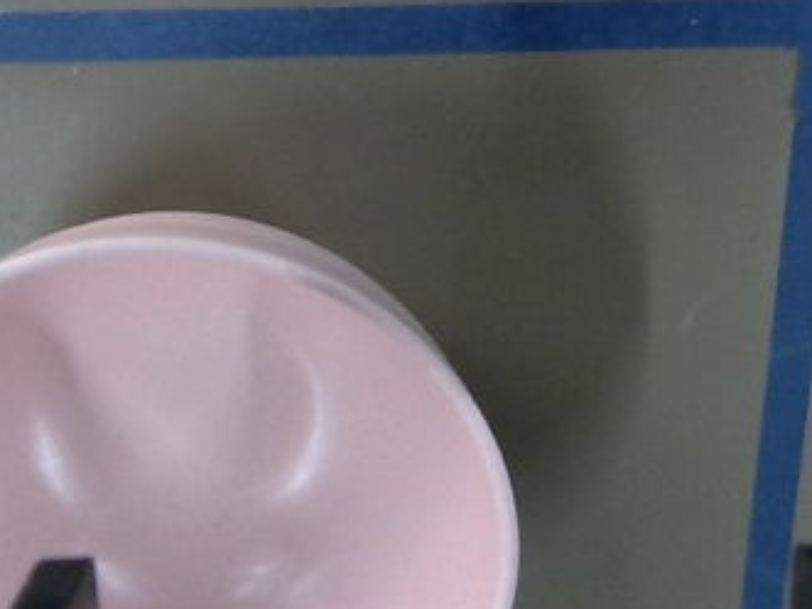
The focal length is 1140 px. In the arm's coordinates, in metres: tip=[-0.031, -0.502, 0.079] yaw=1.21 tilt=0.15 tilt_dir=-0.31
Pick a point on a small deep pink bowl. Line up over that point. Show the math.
Small deep pink bowl: at (187, 399)
Spot straight below the gripper: (419, 424)
Offset right in the image ≈ -0.047 m
Offset up in the image ≈ -0.010 m (measured in the arm's xy plane; from this camera angle, the point appears above the landing spot)
Image right, in the arm's axes = (cos(yaw), sin(yaw)) = (cos(1.21), sin(1.21)) = (0.353, 0.936)
Image up, in the arm's axes = (-sin(yaw), cos(yaw)) = (-0.936, 0.353)
Move = offset right · image right + offset up · image up = -0.047 · (0.353, 0.936) + (-0.010) · (-0.936, 0.353) = (-0.007, -0.048) m
Goal = tip + move = (-0.031, -0.502) + (-0.007, -0.048) = (-0.038, -0.550) m
Distance to move = √((-0.007)² + (-0.048)²) = 0.049 m
Lined up before moving (within 0.02 m)? 0.049 ≥ 0.02, so no
